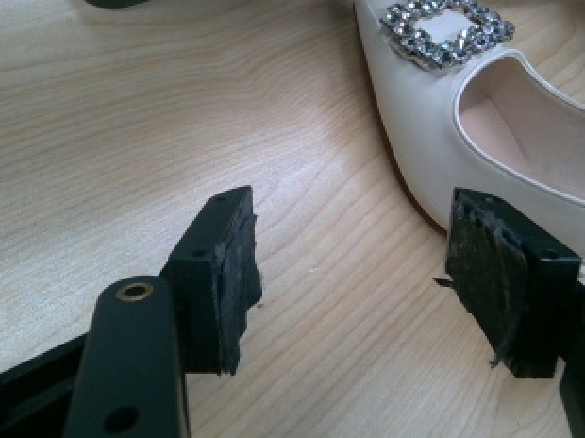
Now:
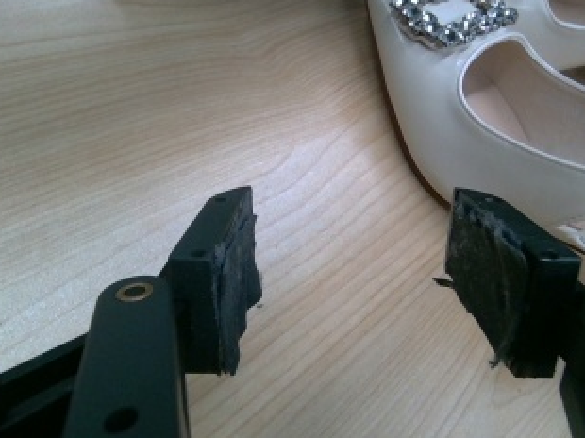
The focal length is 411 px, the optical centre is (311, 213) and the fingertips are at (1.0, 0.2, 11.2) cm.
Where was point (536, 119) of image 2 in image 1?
[533, 136]
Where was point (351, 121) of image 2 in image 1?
[341, 145]
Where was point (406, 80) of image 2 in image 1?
[398, 101]
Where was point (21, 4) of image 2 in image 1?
out of view
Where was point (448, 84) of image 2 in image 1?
[442, 106]
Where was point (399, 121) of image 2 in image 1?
[391, 143]
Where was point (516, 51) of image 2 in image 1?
[513, 68]
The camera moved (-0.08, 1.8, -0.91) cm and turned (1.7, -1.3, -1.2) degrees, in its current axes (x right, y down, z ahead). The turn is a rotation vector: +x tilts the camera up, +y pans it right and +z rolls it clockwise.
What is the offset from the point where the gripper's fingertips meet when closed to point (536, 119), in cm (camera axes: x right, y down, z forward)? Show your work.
Same point in image 1: (533, 136)
Lens distortion: small
Corrected for the turn = (533, 136) rotated by (-1.7, 1.3, 1.2) degrees = (546, 152)
Shift in y = 152 - 119 = 33 px
Pixels from centre = 152 - 213 = -61 px
Depth = (focal length * move down - pixels from centre * move ahead) / shift = (411 * 1.8 - (-61) * (-0.91)) / 33 = (739.8 - 55.51) / 33 = 684.29 / 33 = 20.7 cm
Right of the camera = (x - centre x) * depth / focal length = (536 - 311) * 20.7 / 411 = 11.3 cm
Down from the camera = (y - centre y) * depth / focal length = (119 - 213) * 20.7 / 411 = -4.7 cm
Offset = (right, down, depth) - fingertips = (11.3, -4.7, 20.7) - (1.0, 0.2, 11.2) = (10.3, -4.9, 9.5) cm
Would the fingertips close on that exact spot? no
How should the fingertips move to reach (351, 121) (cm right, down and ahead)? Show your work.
Same point in image 1: (341, 145)
Lens distortion: small
Corrected for the turn = (341, 145) rotated by (-1.7, 1.3, 1.2) degrees = (352, 158)
Shift in y = 158 - 121 = 37 px
Pixels from centre = 158 - 213 = -55 px
Depth = (focal length * move down - pixels from centre * move ahead) / shift = (411 * 1.8 - (-55) * (-0.91)) / 37 = (739.8 - 50.05) / 37 = 689.75 / 37 = 18.6 cm
Right of the camera = (x - centre x) * depth / focal length = (351 - 311) * 18.6 / 411 = 1.8 cm
Down from the camera = (y - centre y) * depth / focal length = (121 - 213) * 18.6 / 411 = -4.2 cm
Offset = (right, down, depth) - fingertips = (1.8, -4.2, 18.6) - (1.0, 0.2, 11.2) = (0.8, -4.4, 7.4) cm
Would the fingertips close on that exact spot? no
